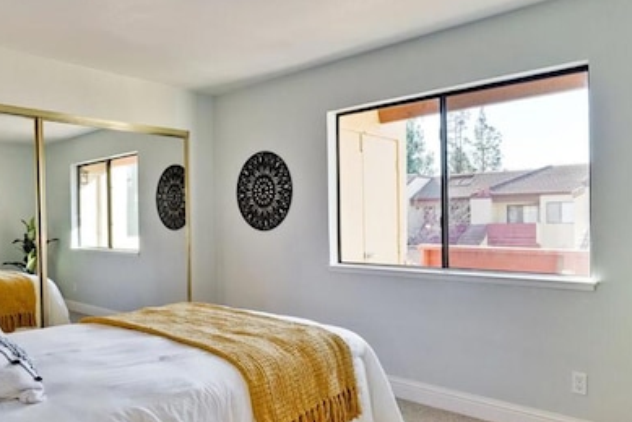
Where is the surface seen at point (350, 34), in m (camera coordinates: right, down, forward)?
(0.22, -1.11, 3.15)

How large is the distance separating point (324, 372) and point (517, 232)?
1.61 m

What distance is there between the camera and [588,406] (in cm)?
259

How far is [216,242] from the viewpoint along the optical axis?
4.61 metres

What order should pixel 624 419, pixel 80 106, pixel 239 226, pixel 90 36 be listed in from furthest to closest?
1. pixel 239 226
2. pixel 80 106
3. pixel 90 36
4. pixel 624 419

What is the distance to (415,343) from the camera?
3.29m

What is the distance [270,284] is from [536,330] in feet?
7.07

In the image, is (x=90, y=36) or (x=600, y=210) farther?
(x=90, y=36)

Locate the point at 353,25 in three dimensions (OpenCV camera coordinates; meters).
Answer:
(0.23, -1.11, 2.99)

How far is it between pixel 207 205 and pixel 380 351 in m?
2.07

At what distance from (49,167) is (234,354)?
7.90ft

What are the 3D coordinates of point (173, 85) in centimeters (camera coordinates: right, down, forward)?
(-122, -107, 430)

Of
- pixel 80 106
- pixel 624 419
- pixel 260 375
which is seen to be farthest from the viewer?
pixel 80 106

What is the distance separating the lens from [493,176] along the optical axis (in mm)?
3089

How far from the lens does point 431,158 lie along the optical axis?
133 inches

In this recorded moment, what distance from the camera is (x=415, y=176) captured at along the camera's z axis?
352 centimetres

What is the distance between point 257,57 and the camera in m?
3.57

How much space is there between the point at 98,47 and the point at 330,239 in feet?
6.75

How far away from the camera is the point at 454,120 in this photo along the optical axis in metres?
3.25

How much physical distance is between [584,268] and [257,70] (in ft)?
8.74

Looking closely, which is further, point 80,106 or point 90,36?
point 80,106

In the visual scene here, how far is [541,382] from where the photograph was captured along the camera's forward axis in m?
2.75
